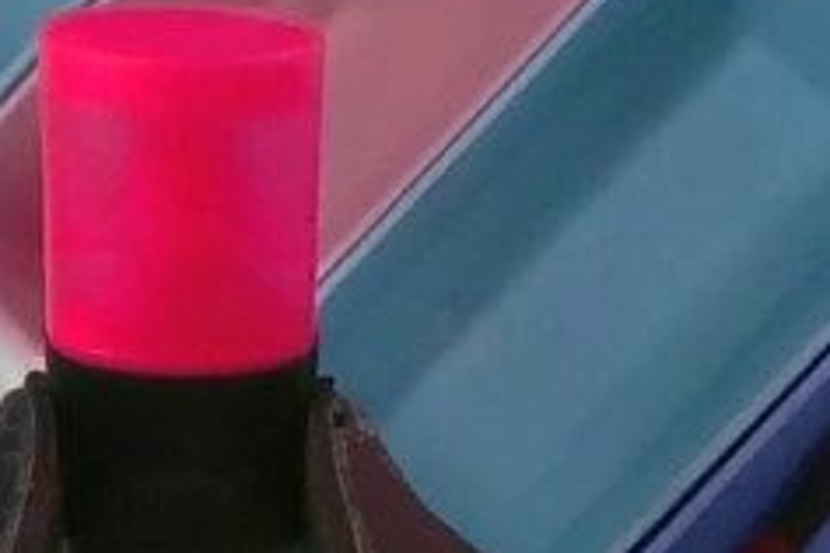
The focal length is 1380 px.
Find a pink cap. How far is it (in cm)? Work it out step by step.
Pixel: (176, 110)
Endpoints: (180, 8), (180, 372)
Size in pixels = 372 − 8 = 364 px
Physical size ≈ 3.5 cm
Distance from the camera = focal length × physical size / size in pixels = 1380 × 3.5 / 364 = 13.3 cm
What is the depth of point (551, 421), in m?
0.318
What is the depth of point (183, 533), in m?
0.137
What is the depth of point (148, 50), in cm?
12.2
